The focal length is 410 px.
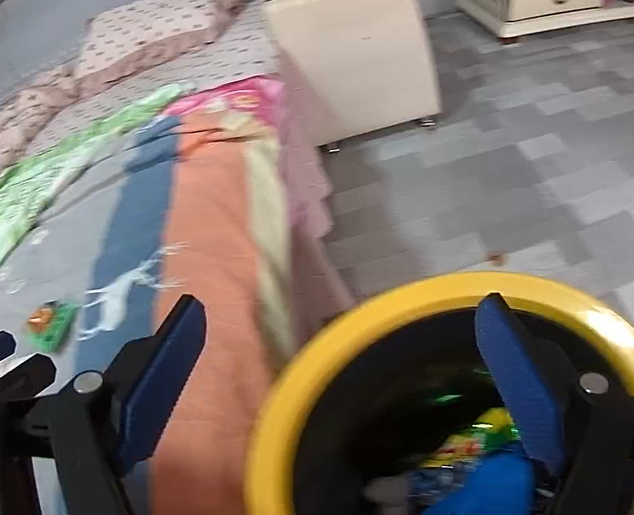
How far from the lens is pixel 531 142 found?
1143mm

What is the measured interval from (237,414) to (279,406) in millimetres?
64

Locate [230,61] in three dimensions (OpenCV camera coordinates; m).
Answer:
(-0.260, -0.562, 1.085)

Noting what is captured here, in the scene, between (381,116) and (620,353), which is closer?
(620,353)

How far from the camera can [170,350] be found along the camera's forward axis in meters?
0.104

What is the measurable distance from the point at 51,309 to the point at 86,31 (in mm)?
1919

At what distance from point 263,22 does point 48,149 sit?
887 mm

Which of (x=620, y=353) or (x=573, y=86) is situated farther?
(x=573, y=86)

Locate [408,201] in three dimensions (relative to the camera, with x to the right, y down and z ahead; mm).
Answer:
(262, -157, 1155)

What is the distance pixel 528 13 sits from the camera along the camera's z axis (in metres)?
1.446

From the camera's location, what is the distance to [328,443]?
306 mm

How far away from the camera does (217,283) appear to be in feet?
1.392

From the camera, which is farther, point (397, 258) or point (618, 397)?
point (397, 258)

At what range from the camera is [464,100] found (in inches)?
55.09

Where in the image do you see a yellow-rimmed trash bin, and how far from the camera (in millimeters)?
(605, 315), 230 millimeters

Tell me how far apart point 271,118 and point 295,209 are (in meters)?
0.231

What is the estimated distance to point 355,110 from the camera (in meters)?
1.297

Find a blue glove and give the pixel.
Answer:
(481, 497)

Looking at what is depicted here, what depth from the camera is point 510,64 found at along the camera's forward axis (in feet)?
4.847
